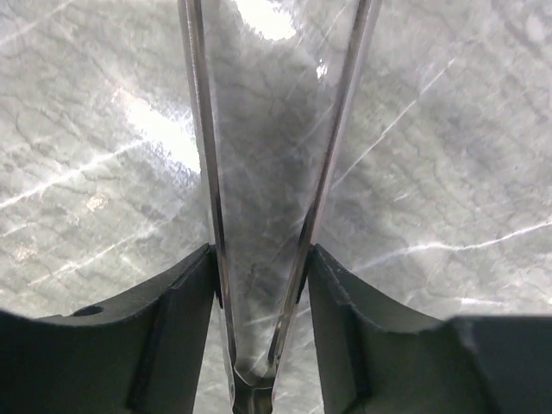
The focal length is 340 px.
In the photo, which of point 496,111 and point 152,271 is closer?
point 496,111

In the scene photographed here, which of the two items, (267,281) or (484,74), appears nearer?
(484,74)

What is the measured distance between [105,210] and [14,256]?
0.053m

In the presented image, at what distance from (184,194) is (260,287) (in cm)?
5.6

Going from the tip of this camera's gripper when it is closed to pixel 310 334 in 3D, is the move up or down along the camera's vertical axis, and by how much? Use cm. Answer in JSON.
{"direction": "down", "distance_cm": 4.5}

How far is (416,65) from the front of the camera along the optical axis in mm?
122

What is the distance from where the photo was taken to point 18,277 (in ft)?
0.520

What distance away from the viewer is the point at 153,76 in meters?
0.124

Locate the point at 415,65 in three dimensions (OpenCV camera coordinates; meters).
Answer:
(0.051, -0.052, 0.122)

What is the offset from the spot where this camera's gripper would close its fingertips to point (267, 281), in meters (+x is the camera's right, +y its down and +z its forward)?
(0.003, 0.016, 0.008)

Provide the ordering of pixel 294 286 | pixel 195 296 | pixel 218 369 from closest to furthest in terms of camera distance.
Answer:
pixel 195 296 < pixel 294 286 < pixel 218 369

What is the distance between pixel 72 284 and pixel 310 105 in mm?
137

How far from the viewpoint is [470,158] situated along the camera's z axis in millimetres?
134

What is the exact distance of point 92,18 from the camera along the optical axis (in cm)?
11.7

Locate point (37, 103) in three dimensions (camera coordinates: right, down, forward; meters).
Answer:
(-0.091, -0.040, 0.128)

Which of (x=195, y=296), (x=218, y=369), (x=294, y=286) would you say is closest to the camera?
(x=195, y=296)

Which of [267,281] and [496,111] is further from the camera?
[267,281]

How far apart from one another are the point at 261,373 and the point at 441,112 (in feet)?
0.499

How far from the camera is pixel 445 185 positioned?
0.139 meters

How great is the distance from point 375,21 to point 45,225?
0.519 feet

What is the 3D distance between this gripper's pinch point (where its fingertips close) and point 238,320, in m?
0.043

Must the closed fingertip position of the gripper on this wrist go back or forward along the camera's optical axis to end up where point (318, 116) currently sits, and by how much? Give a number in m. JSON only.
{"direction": "back", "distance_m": 0.020}

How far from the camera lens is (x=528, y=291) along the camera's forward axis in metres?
0.159

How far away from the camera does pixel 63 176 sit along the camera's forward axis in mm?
139

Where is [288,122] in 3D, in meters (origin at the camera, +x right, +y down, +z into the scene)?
(0.005, -0.033, 0.130)

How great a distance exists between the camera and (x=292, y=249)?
151 millimetres

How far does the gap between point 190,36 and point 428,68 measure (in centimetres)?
8.7
